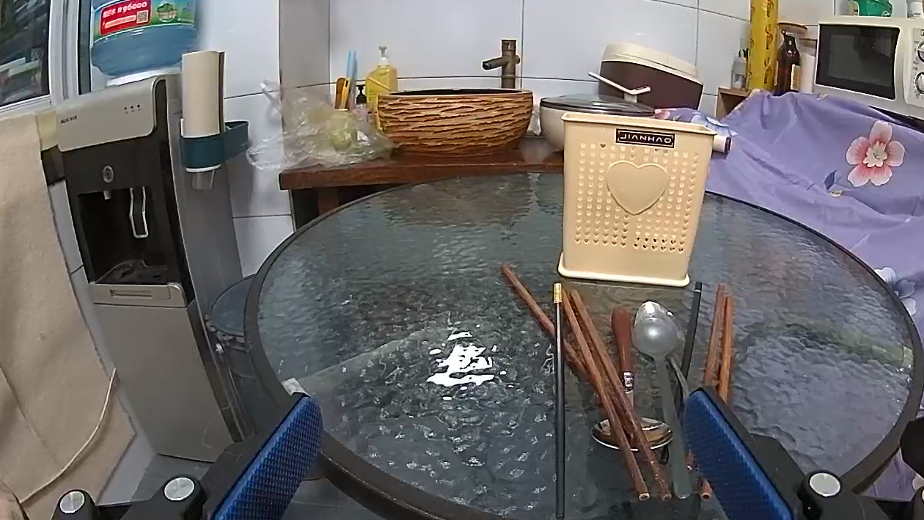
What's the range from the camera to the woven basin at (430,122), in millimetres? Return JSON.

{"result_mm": 930}

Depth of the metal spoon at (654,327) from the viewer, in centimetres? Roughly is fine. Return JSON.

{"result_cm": 33}

